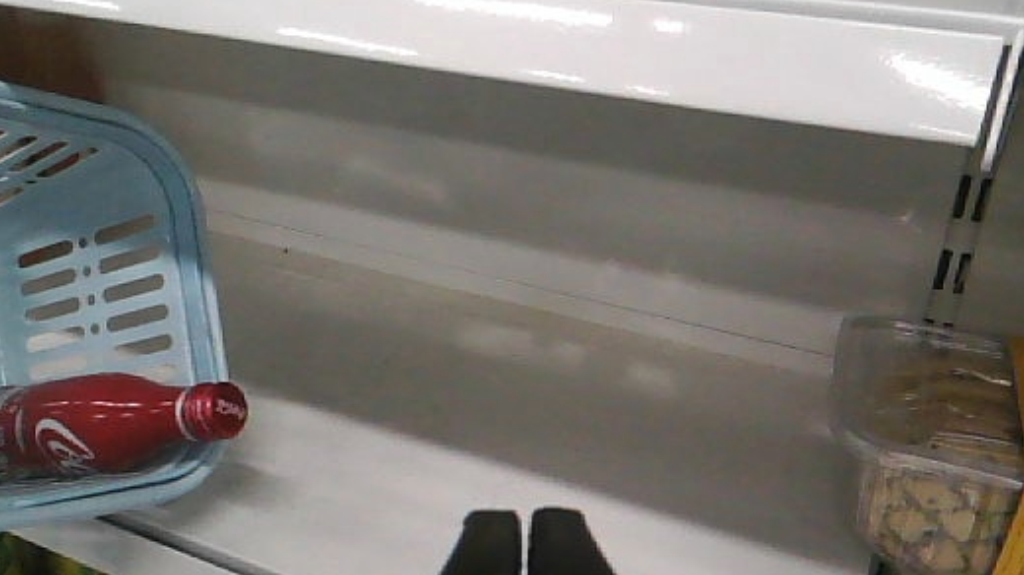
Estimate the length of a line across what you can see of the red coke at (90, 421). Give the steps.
Actual span: about 5.1 cm
Edges: (86, 377), (95, 473)
Span in the image = sqrt((95 - 86)^2 + (473 - 377)^2) = 96 px
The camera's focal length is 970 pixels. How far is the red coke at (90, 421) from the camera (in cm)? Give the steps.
Distance from the camera = focal length * actual span / span in the image = 970 * 5.1 / 96 = 51.5 cm
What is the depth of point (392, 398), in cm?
65.2
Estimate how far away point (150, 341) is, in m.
0.584
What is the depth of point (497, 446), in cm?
60.2
